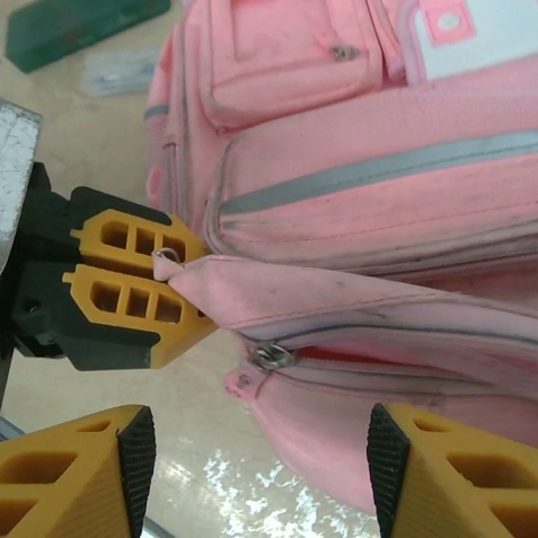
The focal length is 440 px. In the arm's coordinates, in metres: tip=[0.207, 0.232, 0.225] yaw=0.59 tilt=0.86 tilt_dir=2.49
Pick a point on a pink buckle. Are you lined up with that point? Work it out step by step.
Pink buckle: at (448, 19)
Going straight down, the gripper lands at: (343, 428)
Error right in the picture ≈ 0.070 m
Error up in the picture ≈ 0.231 m
Picture right, in the arm's axes = (cos(yaw), sin(yaw)) = (cos(0.59), sin(0.59)) = (0.831, 0.556)
Picture up, in the arm's axes = (-sin(yaw), cos(yaw)) = (-0.556, 0.831)
Move = error right × picture right + error up × picture up = 0.070 × (0.831, 0.556) + 0.231 × (-0.556, 0.831) = (-0.070, 0.231) m
New position = tip + move = (0.207, 0.232) + (-0.070, 0.231) = (0.137, 0.463) m
Length of the move = √((-0.070)² + 0.231²) = 0.241 m
Lined up (within 0.02 m)? 0.241 ≥ 0.02, so no
